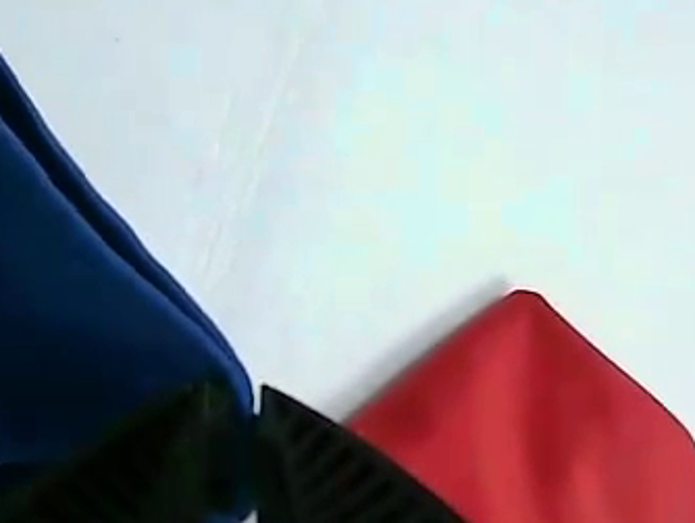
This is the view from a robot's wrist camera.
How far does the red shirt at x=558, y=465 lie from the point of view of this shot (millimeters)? 346
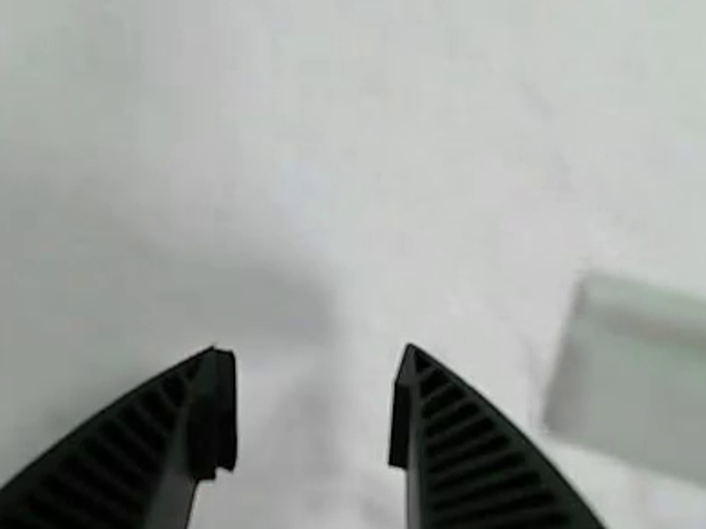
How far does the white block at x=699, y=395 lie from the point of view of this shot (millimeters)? 150
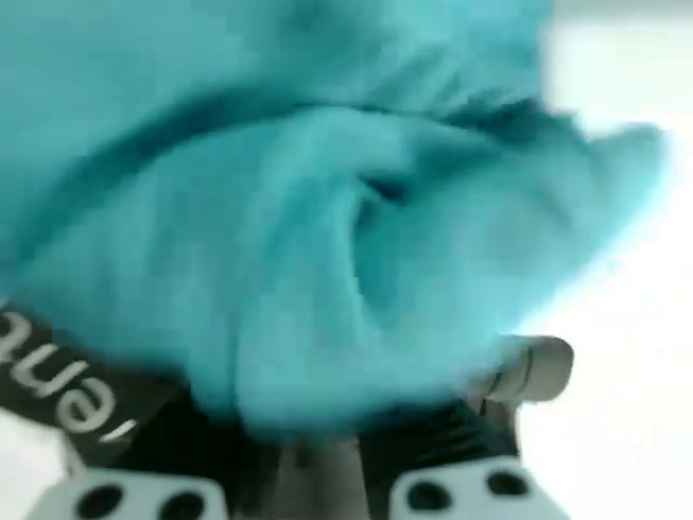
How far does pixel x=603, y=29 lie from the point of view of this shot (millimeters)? 113
